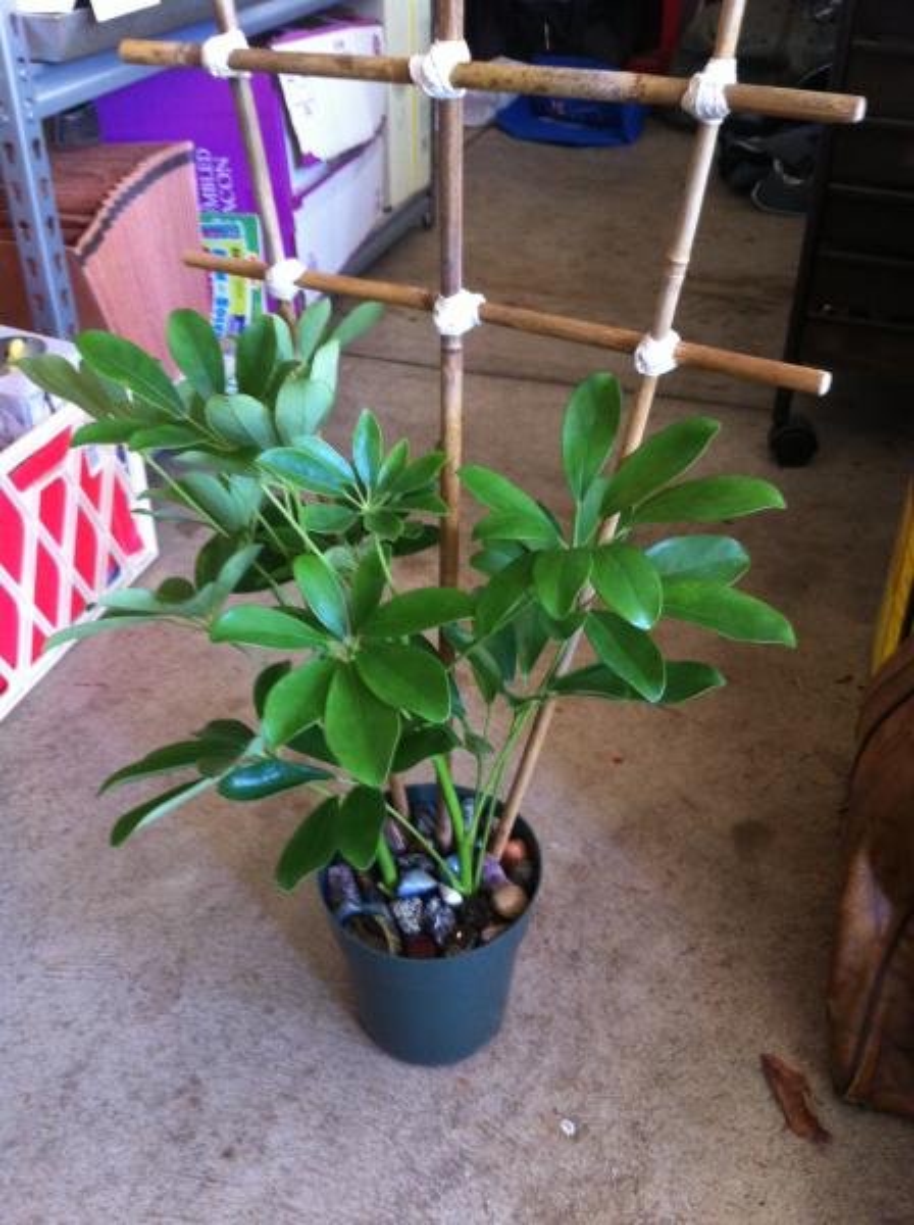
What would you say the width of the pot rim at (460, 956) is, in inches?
5.8 in
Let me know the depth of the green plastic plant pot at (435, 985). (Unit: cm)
129.7 cm
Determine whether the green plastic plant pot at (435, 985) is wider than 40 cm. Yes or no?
No
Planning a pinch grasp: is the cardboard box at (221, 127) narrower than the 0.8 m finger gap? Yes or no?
Yes
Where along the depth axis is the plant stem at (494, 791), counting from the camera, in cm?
130.4 cm
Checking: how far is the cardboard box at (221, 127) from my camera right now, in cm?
202.9 cm
